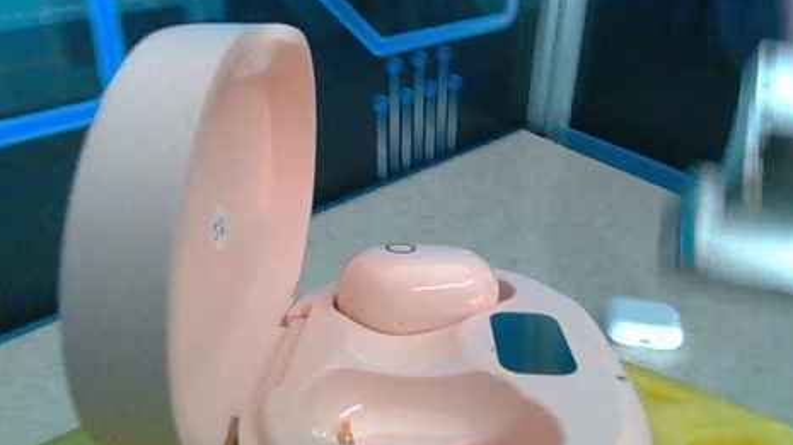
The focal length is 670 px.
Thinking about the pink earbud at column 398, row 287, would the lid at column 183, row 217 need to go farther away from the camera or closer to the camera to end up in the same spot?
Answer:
Farther.
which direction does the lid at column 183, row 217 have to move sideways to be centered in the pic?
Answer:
Right.
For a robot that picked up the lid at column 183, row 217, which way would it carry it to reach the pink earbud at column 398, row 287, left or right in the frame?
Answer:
Right.
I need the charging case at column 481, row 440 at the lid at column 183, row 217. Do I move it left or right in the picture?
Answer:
Left.
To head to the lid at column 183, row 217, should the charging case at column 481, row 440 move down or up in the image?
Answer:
Up.
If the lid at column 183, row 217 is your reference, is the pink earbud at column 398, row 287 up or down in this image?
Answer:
Down.
